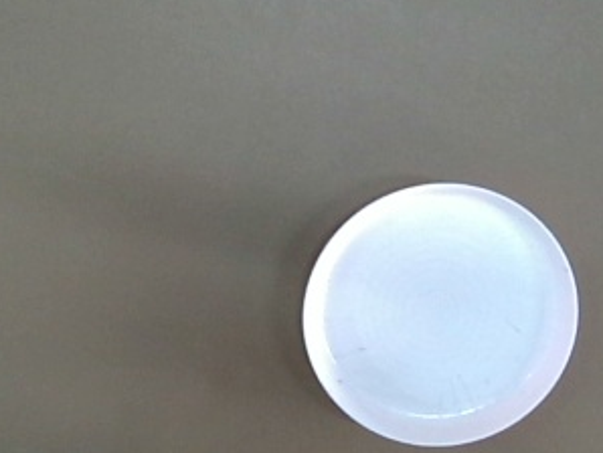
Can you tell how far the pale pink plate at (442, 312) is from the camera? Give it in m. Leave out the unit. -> 0.543
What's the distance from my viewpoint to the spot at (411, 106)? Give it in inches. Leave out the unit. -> 20.6
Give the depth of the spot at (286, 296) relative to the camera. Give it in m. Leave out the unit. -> 0.548
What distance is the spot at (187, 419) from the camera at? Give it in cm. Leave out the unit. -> 56.5
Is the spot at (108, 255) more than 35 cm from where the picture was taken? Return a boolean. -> true
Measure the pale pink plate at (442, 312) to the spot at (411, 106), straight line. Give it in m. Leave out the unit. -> 0.143
